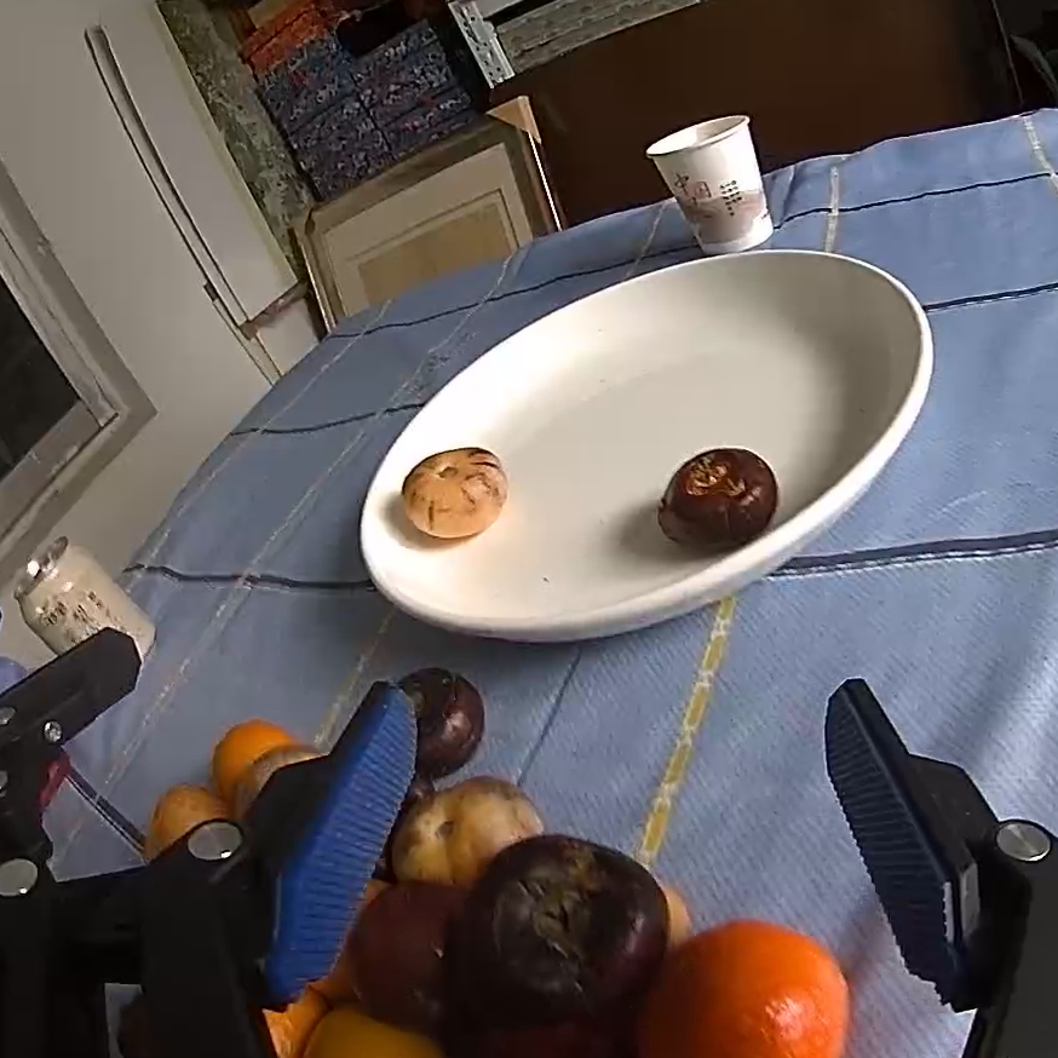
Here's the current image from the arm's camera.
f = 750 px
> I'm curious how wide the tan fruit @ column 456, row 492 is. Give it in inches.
1.8 in
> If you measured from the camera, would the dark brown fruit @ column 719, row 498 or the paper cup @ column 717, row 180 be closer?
the dark brown fruit
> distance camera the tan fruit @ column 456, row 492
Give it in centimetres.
30.6 cm
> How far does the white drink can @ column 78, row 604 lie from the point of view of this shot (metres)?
0.350 m
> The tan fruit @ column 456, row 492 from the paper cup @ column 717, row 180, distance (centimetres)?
28.0 cm
